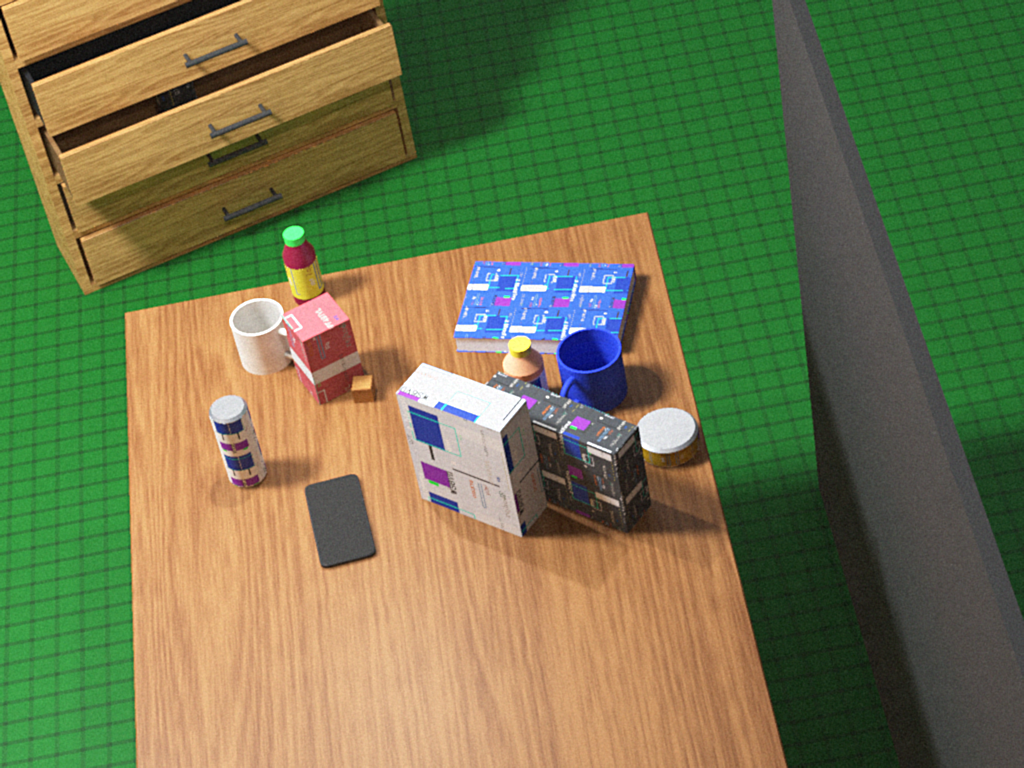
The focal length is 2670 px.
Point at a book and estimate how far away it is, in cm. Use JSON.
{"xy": [542, 303], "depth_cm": 382.8}
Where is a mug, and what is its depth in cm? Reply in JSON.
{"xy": [261, 336], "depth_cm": 379.6}
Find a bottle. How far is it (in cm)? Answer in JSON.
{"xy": [302, 266], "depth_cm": 388.6}
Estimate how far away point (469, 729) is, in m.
3.326
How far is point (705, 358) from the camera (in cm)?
470.8
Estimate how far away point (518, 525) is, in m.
3.530
